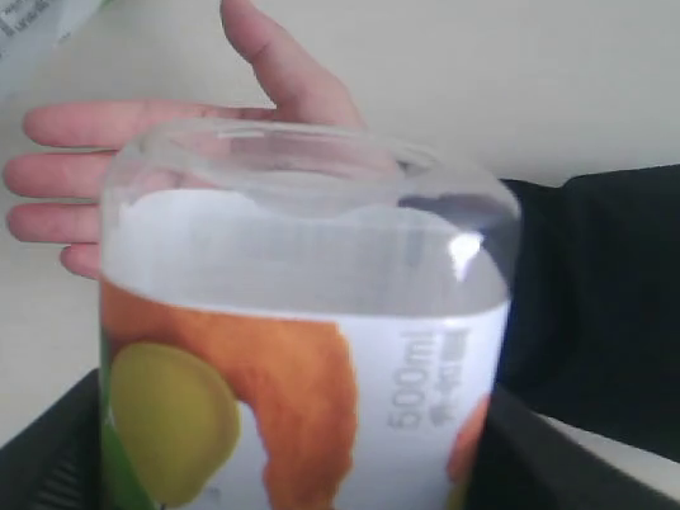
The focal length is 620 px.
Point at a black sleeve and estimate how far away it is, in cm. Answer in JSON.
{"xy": [591, 350], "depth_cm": 24.3}
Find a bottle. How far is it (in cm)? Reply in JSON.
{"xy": [306, 279], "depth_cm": 7.9}
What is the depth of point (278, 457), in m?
0.082
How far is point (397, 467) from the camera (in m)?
0.084
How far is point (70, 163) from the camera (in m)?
0.220
